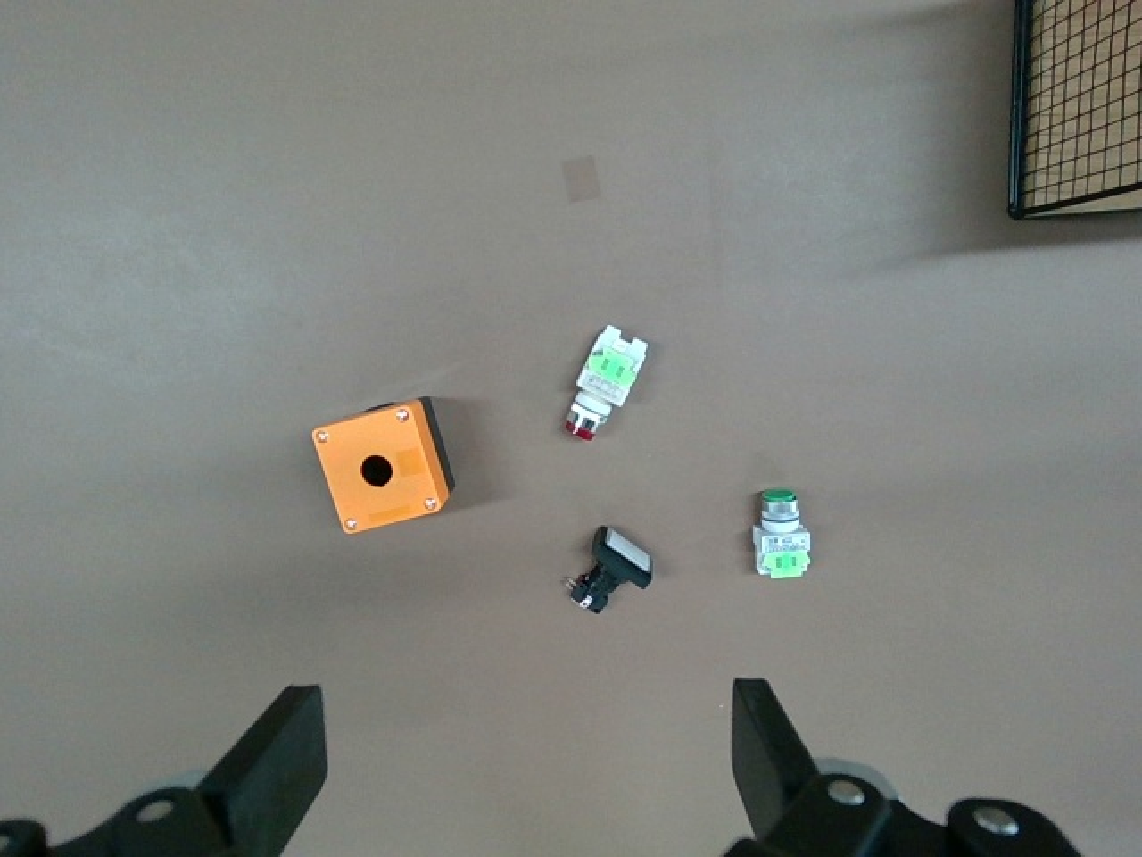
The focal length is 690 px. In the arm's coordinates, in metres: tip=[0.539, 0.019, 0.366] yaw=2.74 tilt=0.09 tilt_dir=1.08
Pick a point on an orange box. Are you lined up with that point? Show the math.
Orange box: pixel (382, 456)
Where the gripper would land: (567, 429)
Error right in the image ≈ -0.124 m
Error up in the image ≈ -0.005 m
Image right, in the arm's axes = (cos(yaw), sin(yaw)) = (cos(2.74), sin(2.74)) = (-0.920, 0.391)
Image up, in the arm's axes = (-sin(yaw), cos(yaw)) = (-0.391, -0.920)
Move = error right × image right + error up × image up = -0.124 × (-0.920, 0.391) + (-0.005) × (-0.391, -0.920) = (0.116, -0.044) m
Goal = tip + move = (0.539, 0.019) + (0.116, -0.044) = (0.655, -0.025) m
Length of the move = √(0.116² + (-0.044)²) = 0.124 m
Lined up (within 0.02 m)? 0.124 ≥ 0.02, so no
